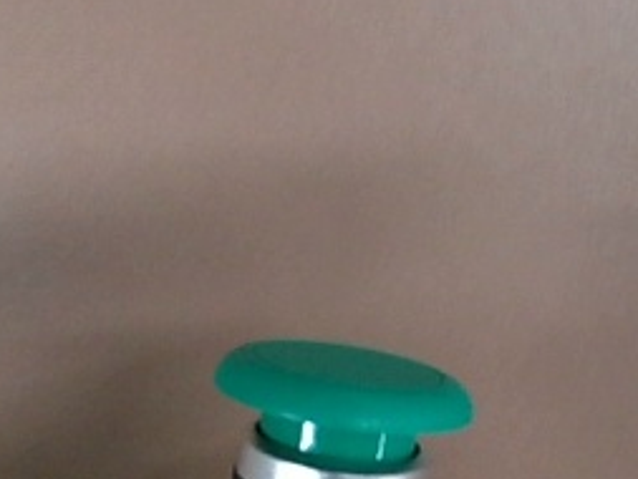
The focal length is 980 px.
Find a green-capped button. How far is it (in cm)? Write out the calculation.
Location: (344, 404)
Edge pixels: (220, 390), (467, 425)
Apparent size = sqrt((467 - 220)^2 + (425 - 390)^2) = 249 px
Actual size ≈ 3.6 cm
Depth = focal length * actual size / apparent size = 980 * 3.6 / 249 = 14.2 cm
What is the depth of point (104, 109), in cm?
26.6
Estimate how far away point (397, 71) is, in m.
0.264
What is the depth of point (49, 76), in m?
0.264
